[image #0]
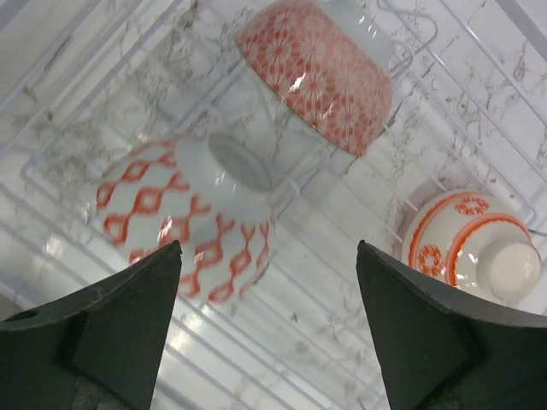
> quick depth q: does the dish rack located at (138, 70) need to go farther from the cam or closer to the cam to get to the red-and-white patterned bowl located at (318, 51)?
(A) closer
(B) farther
A
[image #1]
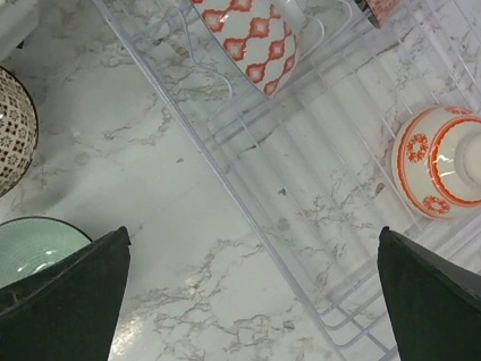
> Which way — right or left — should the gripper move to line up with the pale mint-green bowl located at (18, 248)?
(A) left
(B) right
A
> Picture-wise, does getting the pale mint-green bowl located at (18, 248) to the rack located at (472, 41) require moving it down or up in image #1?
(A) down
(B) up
B
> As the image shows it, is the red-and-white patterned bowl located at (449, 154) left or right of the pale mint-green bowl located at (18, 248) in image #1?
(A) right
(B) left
A
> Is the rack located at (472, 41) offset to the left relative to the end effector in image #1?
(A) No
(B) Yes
A
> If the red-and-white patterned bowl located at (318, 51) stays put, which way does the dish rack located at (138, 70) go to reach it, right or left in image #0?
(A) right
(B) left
A
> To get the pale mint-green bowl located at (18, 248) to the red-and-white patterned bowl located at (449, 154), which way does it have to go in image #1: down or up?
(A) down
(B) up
B
